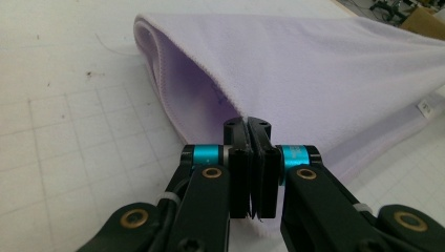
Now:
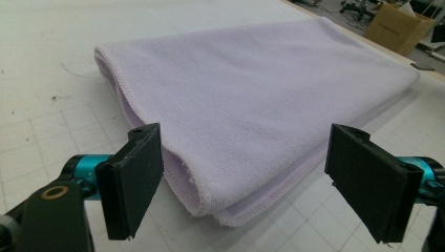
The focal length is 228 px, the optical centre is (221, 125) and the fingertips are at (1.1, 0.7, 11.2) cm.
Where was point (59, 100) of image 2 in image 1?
[94, 76]
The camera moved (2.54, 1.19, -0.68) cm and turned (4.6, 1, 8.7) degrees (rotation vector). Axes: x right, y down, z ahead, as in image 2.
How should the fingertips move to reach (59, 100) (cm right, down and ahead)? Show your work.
In image 1: (94, 76)
Lens distortion: small
Without the rotation = (94, 76) rotated by (-4.6, -1, -8.7) degrees = (86, 114)
Shift in x = 86 - 59 = 27 px
Pixels from centre = 86 - 221 = -135 px
Depth = (focal length * move right - pixels from centre * move ahead) / shift = (228 * 2.54 - (-135) * (-0.68)) / 27 = (579.12 - 91.8) / 27 = 487.32 / 27 = 18.0 cm
Right of the camera ~ -13.0 cm
Down from the camera ~ -2.0 cm
From the fingertips = (right, down, depth) - fingertips = (-13.0, -2.0, 18.0) - (1.1, 0.7, 11.2) = (-14.1, -2.7, 6.8) cm
Would closing now pinch that exact spot? no
